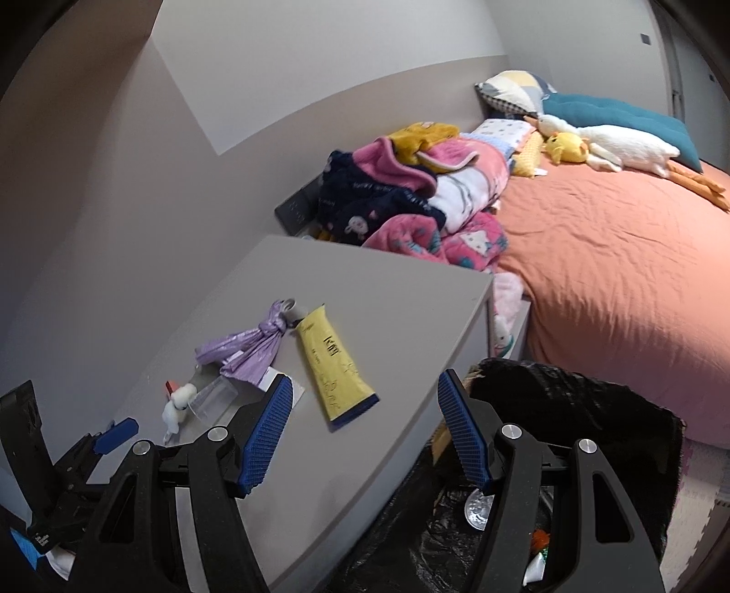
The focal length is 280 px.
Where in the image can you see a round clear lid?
(477, 511)

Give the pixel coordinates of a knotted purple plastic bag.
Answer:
(251, 342)

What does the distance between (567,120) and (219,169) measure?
5.277ft

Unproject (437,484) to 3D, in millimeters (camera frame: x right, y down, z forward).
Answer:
(106, 263, 345)

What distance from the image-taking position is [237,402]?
305 mm

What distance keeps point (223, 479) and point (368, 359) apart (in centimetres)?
22.7

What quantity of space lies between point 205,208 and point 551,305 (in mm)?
806

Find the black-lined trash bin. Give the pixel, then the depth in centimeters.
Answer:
(593, 411), 23.9 centimeters

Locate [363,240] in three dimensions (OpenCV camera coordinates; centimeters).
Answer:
(-0.3, -13.5, 56.0)

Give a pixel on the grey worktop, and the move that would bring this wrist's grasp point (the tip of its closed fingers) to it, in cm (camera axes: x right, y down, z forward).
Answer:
[388,292], offset (2.6, -5.3, 20.4)

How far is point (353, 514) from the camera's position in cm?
20.2

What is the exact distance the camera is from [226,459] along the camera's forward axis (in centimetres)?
6.7

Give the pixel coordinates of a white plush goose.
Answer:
[625,146]

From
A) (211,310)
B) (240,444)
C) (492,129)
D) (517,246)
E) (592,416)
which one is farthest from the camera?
(492,129)

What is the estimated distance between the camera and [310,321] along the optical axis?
320mm

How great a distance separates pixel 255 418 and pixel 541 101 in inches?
74.01

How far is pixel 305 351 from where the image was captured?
306 mm

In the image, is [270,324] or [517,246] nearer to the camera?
[270,324]

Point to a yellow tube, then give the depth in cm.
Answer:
(333, 365), 26.9 cm

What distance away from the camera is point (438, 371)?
24.4cm

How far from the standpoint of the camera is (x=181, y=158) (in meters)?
0.398

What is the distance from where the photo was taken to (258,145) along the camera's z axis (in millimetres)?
508

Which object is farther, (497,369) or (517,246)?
(517,246)
